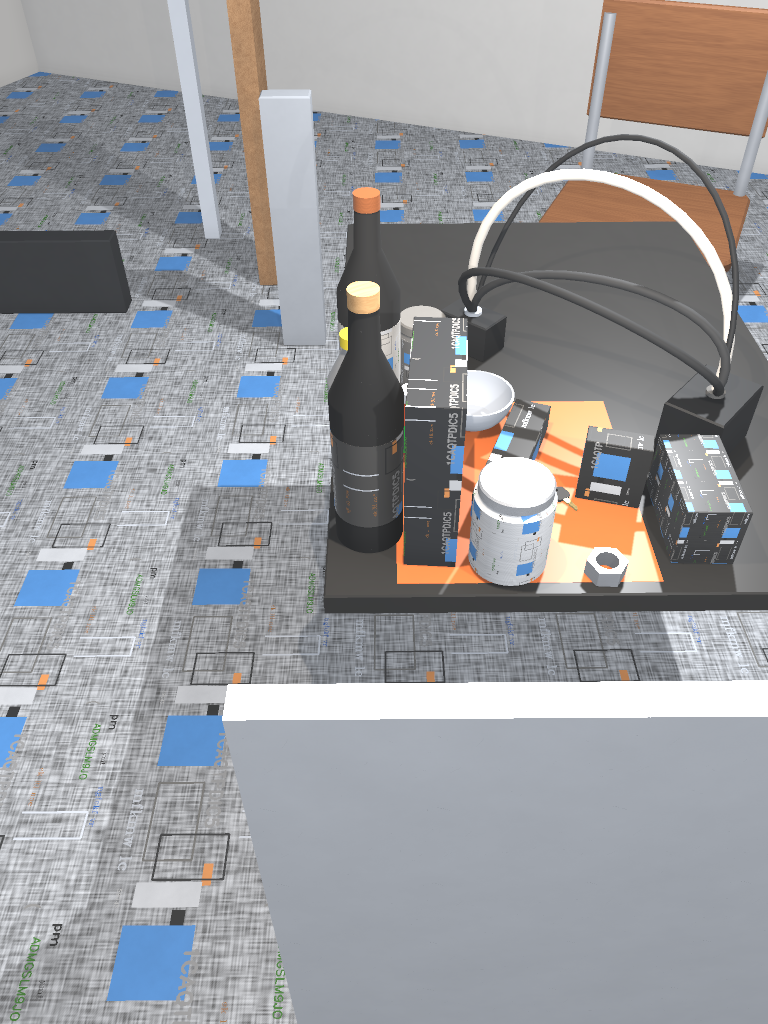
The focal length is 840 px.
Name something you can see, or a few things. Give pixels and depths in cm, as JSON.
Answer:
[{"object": "box", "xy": [434, 440], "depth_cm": 79.3}, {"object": "bottle", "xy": [366, 432], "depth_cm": 81.2}]

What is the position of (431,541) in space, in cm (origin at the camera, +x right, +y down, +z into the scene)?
(5.0, 3.1, 88.5)

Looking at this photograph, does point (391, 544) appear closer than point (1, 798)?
Yes

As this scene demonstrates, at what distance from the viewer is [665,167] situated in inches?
132.96

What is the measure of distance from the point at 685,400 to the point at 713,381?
48 mm

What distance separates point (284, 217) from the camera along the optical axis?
2.150 meters

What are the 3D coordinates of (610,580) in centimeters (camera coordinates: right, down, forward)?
(23.9, 7.2, 88.1)

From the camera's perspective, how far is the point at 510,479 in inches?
33.00

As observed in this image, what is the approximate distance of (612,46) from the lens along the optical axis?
1.955m

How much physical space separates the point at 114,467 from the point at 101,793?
2.846 feet

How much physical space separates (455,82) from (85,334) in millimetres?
2093

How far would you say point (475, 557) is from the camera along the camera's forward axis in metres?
0.885

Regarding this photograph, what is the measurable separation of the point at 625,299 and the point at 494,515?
2.216 ft

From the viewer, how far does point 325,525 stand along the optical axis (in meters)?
1.863

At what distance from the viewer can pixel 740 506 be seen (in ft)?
2.840

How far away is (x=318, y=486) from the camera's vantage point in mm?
1960

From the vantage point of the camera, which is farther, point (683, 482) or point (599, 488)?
point (599, 488)

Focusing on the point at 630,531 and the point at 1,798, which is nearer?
the point at 630,531
